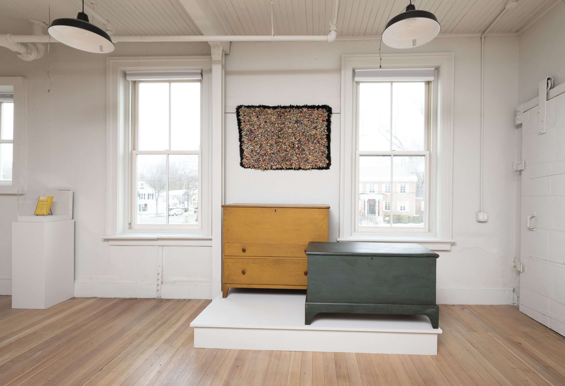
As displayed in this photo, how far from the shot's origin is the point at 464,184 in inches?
131

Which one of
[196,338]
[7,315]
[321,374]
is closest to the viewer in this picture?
[321,374]

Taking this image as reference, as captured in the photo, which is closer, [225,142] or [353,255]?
[353,255]

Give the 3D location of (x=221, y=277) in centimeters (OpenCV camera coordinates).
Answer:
(-70, 98, 334)

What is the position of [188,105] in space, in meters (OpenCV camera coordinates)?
(-1.19, -1.10, 3.65)

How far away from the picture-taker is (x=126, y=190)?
3.64 m

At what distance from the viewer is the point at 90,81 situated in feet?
11.7

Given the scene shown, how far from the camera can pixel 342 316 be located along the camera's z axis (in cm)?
251

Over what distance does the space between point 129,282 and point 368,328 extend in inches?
110

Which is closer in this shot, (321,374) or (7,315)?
(321,374)

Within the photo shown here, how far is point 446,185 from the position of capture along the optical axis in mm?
3312

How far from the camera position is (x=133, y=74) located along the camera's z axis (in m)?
3.52

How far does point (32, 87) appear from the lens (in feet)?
11.8

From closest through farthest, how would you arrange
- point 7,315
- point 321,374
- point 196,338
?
point 321,374
point 196,338
point 7,315

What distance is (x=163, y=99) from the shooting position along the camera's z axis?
3674 mm

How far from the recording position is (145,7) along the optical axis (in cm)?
291

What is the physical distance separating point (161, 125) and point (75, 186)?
50.6 inches

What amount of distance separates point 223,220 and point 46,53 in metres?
3.11

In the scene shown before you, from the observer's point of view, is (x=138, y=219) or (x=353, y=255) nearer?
(x=353, y=255)

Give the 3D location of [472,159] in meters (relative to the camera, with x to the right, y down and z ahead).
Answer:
(2.18, -0.38, 3.32)

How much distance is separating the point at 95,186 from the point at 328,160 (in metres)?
2.86

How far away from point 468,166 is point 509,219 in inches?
30.0

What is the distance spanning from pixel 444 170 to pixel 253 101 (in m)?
2.36
